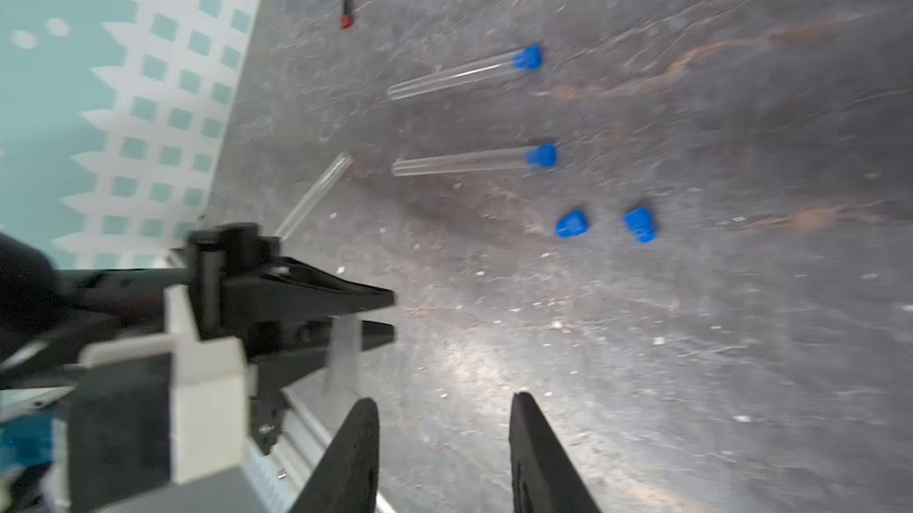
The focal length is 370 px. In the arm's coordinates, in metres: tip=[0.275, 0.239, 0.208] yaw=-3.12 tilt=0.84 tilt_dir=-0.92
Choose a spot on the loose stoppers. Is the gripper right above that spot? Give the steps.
Loose stoppers: at (572, 226)
Where the gripper would land: (597, 341)
Error right in the image ≈ -0.009 m
Error up in the image ≈ 0.074 m
Image right, in the arm's axes = (cos(yaw), sin(yaw)) = (cos(-3.12), sin(-3.12)) = (-1.000, -0.022)
Image up, in the arm's axes = (-sin(yaw), cos(yaw)) = (0.022, -1.000)
Move = error right × image right + error up × image up = -0.009 × (-1.000, -0.022) + 0.074 × (0.022, -1.000) = (0.011, -0.074) m
Target = tip + move = (0.275, 0.239) + (0.011, -0.074) = (0.286, 0.165) m
Distance to move = √(0.011² + (-0.074)²) = 0.075 m
Lined up (within 0.02 m)? 0.075 ≥ 0.02, so no
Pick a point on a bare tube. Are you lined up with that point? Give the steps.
Bare tube: at (315, 193)
Where the gripper would land: (597, 341)
Error right in the image ≈ -0.308 m
Error up in the image ≈ 0.136 m
Image right, in the arm's axes = (cos(yaw), sin(yaw)) = (cos(-3.12), sin(-3.12)) = (-1.000, -0.022)
Image up, in the arm's axes = (-sin(yaw), cos(yaw)) = (0.022, -1.000)
Move = error right × image right + error up × image up = -0.308 × (-1.000, -0.022) + 0.136 × (0.022, -1.000) = (0.311, -0.129) m
Target = tip + move = (0.275, 0.239) + (0.311, -0.129) = (0.586, 0.110) m
Distance to move = √(0.311² + (-0.129)²) = 0.337 m
Lined up (within 0.02 m)? 0.337 ≥ 0.02, so no
